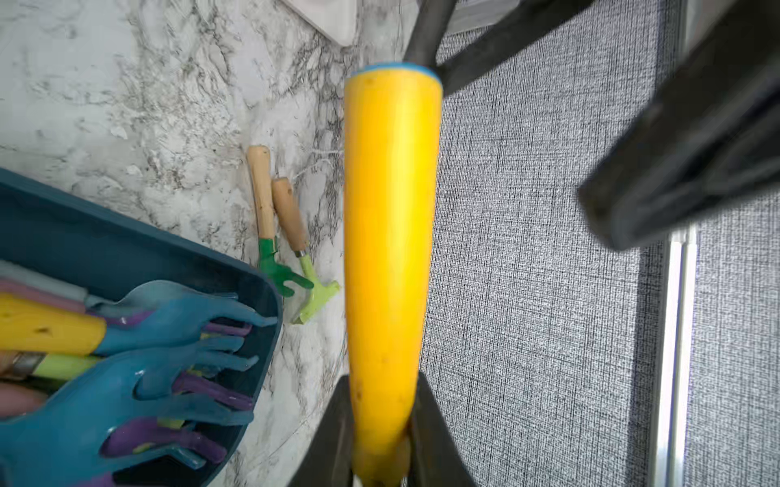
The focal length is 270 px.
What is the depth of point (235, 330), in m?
0.218
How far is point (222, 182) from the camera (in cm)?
26.6
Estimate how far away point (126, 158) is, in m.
0.203
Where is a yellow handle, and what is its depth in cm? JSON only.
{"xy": [388, 253], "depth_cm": 6.0}
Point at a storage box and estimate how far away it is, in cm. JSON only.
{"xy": [106, 236], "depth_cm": 16.7}
